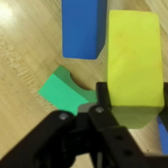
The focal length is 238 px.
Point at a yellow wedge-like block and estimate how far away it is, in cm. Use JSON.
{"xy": [135, 55], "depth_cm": 16.3}
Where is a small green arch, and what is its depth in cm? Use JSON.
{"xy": [64, 93], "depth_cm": 31.4}
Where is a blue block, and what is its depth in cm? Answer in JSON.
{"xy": [79, 22], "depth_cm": 23.9}
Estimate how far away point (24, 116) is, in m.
0.388
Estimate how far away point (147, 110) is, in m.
0.159
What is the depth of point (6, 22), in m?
0.339
